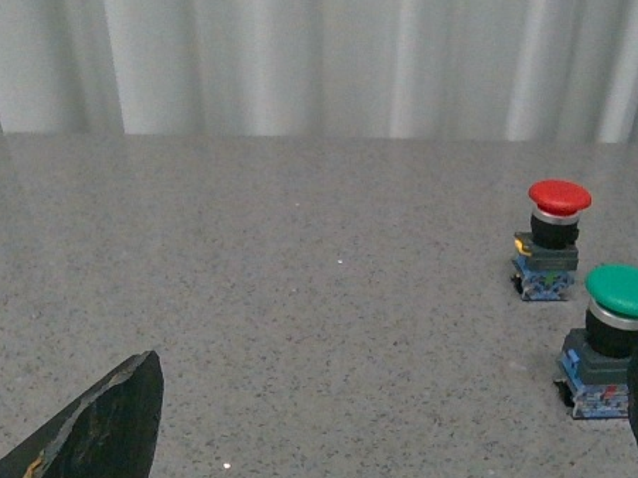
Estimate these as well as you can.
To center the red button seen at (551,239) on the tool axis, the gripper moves 13 centimetres to the right and 11 centimetres down.
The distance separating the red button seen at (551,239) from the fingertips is 30 centimetres.
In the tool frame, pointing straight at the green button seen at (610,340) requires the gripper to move down.
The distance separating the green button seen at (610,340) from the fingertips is 22 centimetres.
